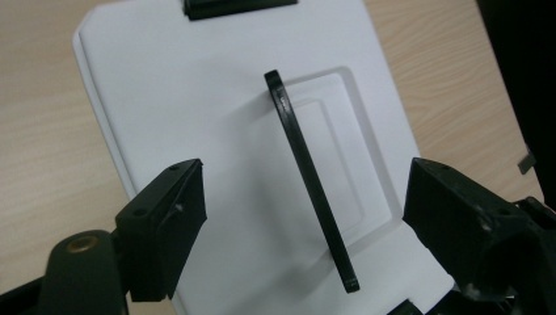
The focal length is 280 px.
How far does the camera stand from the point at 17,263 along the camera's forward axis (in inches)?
8.63

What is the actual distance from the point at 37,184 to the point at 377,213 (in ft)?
0.86

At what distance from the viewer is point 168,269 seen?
7.1cm

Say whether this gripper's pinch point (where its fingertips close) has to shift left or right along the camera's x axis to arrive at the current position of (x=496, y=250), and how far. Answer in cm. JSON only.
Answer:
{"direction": "right", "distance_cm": 4.0}

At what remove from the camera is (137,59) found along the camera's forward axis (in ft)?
0.45

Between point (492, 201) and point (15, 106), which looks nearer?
point (492, 201)

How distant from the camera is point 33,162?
0.23 m

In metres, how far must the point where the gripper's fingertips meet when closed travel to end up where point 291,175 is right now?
0.05

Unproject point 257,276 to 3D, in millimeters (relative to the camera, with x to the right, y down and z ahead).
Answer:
(-10, 62, 148)

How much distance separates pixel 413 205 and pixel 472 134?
1.414 ft

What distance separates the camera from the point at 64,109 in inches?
9.46

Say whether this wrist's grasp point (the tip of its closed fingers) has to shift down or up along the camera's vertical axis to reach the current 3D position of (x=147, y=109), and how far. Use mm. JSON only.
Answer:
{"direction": "up", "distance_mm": 30}

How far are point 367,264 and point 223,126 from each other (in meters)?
0.12

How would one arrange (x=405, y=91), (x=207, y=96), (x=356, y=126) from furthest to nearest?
(x=405, y=91)
(x=356, y=126)
(x=207, y=96)

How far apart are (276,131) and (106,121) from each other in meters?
0.09

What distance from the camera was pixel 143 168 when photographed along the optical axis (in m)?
0.13

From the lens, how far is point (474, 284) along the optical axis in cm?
6.9

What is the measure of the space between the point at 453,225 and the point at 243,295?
0.355ft

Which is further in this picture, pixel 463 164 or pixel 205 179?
pixel 463 164

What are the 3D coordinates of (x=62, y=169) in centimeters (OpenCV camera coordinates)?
(-18.0, 1.1, 23.6)

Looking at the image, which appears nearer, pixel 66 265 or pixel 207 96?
pixel 66 265

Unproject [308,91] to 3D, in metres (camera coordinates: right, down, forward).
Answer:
(0.020, -0.040, 0.173)

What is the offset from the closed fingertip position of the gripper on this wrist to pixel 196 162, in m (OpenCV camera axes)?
(-0.037, -0.005, -0.019)

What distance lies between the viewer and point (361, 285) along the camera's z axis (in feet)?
0.56

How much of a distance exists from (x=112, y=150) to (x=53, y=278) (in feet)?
0.31

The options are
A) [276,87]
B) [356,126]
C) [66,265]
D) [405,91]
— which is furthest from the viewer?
[405,91]

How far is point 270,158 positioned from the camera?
15.7 centimetres
